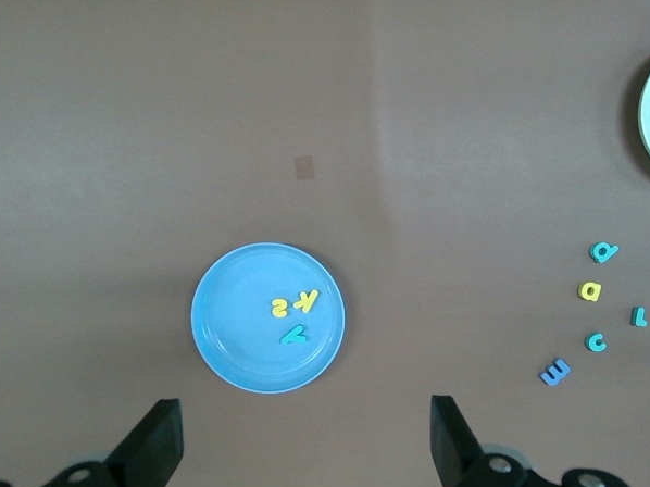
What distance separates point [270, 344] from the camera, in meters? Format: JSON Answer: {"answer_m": 0.564}
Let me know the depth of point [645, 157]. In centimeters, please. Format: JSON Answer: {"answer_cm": 54.6}
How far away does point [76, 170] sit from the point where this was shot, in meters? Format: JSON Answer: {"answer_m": 0.553}
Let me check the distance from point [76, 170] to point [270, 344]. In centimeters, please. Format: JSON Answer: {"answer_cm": 34.0}
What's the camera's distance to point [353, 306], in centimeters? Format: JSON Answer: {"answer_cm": 56.5}
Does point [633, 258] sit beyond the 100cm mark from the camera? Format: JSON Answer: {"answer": false}
